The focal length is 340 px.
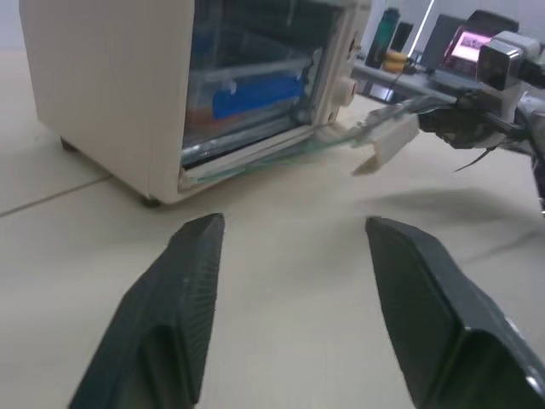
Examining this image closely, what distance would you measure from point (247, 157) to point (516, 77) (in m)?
0.27

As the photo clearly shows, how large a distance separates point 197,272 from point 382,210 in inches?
11.85

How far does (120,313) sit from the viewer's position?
6.3cm

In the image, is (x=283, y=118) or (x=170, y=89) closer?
(x=170, y=89)

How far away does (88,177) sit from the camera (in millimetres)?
284

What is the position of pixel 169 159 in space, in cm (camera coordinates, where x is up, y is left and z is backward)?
(3.4, 7.5, -24.4)

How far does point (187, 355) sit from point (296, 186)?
28.9 centimetres

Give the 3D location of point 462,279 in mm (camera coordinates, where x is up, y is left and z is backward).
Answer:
(-15, -38, -66)

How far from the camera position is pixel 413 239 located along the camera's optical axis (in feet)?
0.25

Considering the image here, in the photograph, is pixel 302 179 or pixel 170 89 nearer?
pixel 170 89

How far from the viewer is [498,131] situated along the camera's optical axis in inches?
13.33

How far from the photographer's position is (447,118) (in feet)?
1.16

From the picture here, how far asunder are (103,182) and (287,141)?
0.18 metres

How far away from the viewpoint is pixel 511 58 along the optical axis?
0.30 m

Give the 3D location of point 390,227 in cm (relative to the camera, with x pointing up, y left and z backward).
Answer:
(-0.5, -3.0, -8.6)

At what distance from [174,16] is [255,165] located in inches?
6.02

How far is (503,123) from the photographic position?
33.4 cm

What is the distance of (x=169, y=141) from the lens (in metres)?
0.23

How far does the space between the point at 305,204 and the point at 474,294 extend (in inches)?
10.22

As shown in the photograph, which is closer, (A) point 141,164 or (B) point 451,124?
(A) point 141,164

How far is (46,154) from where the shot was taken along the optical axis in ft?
0.98
